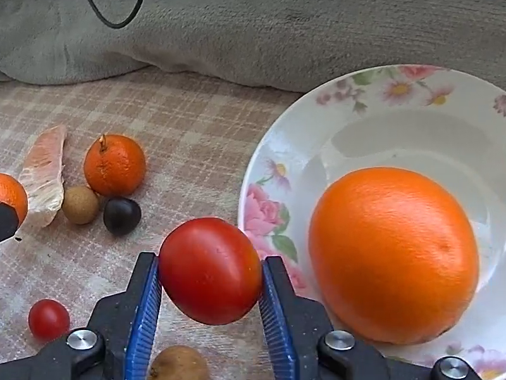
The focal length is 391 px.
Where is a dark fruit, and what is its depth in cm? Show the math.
Pixel: (121, 216)
Opposite edges: (121, 196), (121, 236)
Apparent size = 236 − 196 = 40 px
Physical size ≈ 2.4 cm
Depth = focal length × physical size / apparent size = 391 × 2.4 / 40 = 23.5 cm
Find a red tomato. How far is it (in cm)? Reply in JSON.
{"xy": [210, 270], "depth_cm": 11.1}
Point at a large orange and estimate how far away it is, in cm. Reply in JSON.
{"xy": [392, 252], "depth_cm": 11.6}
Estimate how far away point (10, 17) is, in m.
0.363
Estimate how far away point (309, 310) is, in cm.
9.2
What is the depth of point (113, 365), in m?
0.073
